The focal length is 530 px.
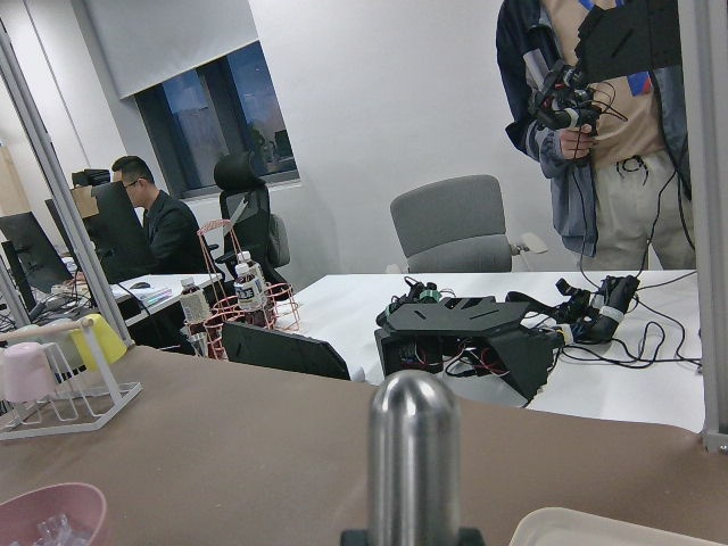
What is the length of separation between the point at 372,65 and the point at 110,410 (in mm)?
2169

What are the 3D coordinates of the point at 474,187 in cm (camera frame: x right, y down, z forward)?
(42.4, -32.7, 204.1)

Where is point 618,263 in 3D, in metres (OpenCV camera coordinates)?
(0.696, -0.022, 1.449)

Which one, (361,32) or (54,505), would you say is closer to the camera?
(54,505)

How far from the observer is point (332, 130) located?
2894 mm

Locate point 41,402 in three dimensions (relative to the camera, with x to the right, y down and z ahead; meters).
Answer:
(-0.624, 0.252, 1.011)

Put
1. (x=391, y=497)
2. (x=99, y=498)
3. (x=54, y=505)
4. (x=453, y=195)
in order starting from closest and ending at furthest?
(x=391, y=497)
(x=99, y=498)
(x=54, y=505)
(x=453, y=195)

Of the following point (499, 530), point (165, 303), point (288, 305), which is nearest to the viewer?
point (499, 530)

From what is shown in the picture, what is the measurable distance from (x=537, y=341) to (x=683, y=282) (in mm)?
460

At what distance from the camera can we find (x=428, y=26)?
238.6cm

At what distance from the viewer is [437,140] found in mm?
2581

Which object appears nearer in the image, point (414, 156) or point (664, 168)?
point (664, 168)

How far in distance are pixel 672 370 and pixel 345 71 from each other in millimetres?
2300

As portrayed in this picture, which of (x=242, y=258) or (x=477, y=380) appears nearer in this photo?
(x=477, y=380)

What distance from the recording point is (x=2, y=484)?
791 millimetres

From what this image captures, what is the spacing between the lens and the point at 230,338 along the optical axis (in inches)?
43.36

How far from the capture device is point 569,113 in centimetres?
114.3

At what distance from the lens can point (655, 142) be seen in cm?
128.6

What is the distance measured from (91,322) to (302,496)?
519mm

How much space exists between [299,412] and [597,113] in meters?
0.934

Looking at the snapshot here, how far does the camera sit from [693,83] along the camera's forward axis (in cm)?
41.2

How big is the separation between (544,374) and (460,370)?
0.551 ft

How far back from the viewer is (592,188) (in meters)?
1.390
